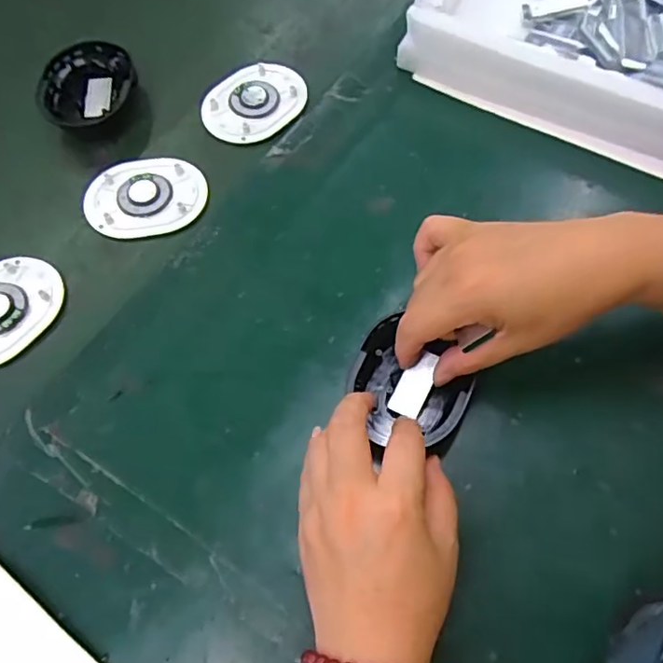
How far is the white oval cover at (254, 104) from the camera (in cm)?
46.8
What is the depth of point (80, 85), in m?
0.452
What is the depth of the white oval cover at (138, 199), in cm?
43.1
